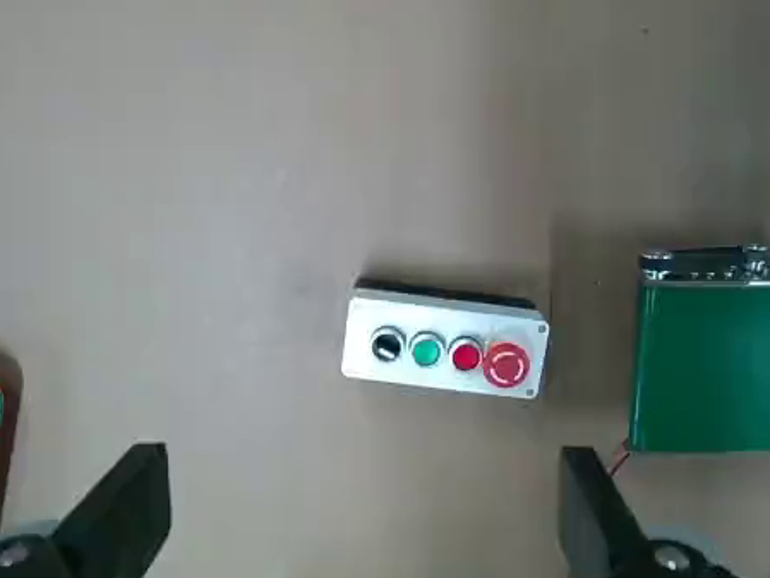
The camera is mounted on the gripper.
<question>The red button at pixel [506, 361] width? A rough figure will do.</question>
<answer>Close to 4 centimeters.</answer>
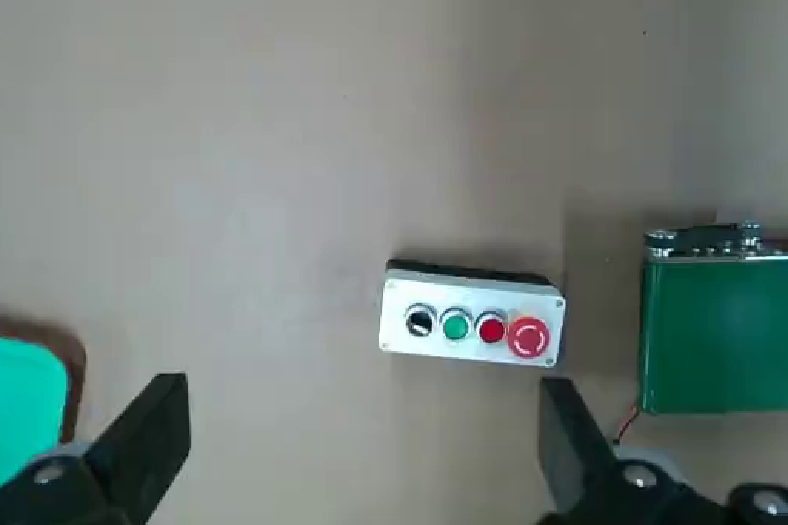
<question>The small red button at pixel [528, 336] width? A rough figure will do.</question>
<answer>Close to 4 centimeters.</answer>
